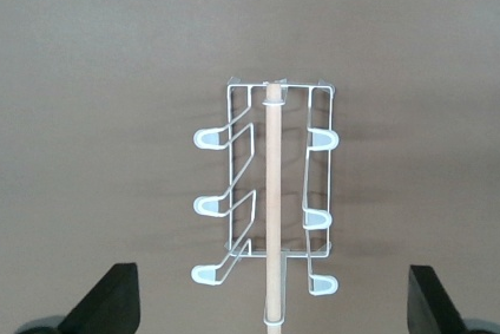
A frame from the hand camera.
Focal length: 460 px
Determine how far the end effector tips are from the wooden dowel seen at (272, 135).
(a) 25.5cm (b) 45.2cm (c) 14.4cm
a
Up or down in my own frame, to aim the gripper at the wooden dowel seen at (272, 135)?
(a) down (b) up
b
